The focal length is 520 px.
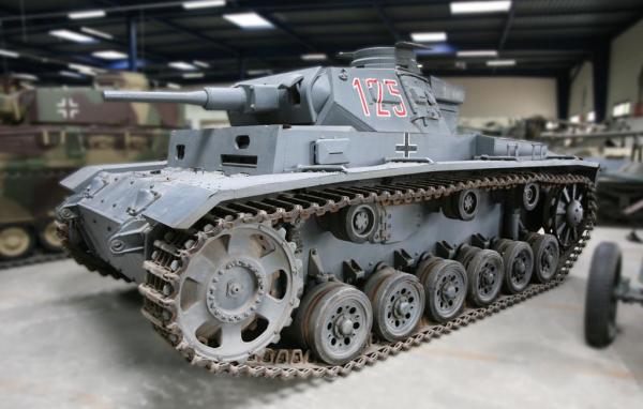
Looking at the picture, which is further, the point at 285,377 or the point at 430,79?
the point at 430,79

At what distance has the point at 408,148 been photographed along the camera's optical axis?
5.52m

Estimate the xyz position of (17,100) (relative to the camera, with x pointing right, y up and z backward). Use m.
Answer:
(-5.51, 1.89, -9.44)

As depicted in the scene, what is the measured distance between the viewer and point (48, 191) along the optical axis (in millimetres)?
8852

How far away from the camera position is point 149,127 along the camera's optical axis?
1030cm

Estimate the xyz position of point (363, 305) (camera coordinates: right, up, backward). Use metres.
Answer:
(0.37, -0.89, -4.56)

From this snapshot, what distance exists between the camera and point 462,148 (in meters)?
6.15

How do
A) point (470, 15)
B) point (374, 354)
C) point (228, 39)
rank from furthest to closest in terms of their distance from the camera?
point (228, 39), point (470, 15), point (374, 354)

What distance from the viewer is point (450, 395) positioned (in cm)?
406

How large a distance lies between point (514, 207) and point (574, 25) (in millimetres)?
13892

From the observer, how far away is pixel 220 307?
3.83 meters

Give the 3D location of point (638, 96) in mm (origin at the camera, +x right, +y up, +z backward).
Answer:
(10347, 3519, -17016)

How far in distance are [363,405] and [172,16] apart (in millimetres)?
15861

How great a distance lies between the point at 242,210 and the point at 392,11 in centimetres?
1407

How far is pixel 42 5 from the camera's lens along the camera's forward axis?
1647cm

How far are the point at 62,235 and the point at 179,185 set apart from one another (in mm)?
2944

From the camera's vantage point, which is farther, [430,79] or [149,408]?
[430,79]

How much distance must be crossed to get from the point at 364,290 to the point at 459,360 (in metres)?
1.06

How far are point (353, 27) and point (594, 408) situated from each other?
16.4 metres

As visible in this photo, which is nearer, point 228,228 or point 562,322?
point 228,228

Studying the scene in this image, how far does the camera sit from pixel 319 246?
4.93 m

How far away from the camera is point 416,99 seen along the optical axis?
19.8ft

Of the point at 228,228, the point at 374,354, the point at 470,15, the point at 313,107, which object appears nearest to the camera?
the point at 228,228
